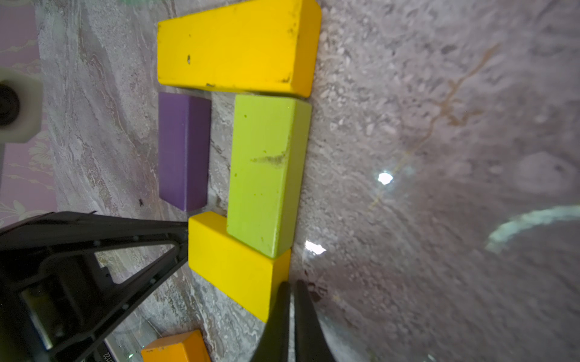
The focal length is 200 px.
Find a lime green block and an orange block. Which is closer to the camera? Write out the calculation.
Lime green block: pixel (270, 119), depth ≈ 7.7 cm
Orange block: pixel (182, 347), depth ≈ 14.1 cm
Compare the depths: 7.7 < 14.1
Closer: lime green block
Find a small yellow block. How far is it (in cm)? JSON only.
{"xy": [248, 275], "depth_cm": 9.3}
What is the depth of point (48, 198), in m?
0.398
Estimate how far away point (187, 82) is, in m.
0.101
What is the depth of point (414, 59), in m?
0.064
